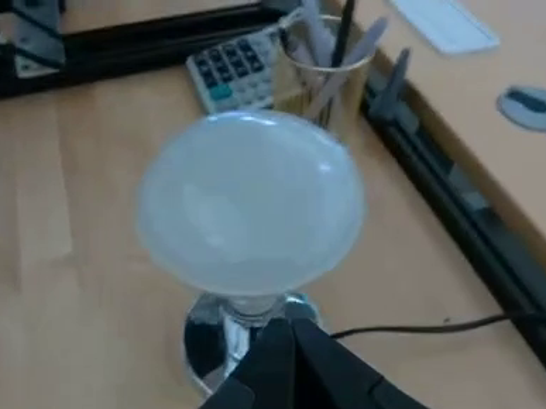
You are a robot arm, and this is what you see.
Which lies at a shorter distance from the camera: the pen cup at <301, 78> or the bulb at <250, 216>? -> bulb
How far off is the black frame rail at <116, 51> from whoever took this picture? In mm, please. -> 505
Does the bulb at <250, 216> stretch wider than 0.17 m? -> no
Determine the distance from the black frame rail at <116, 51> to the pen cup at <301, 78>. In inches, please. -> 9.7
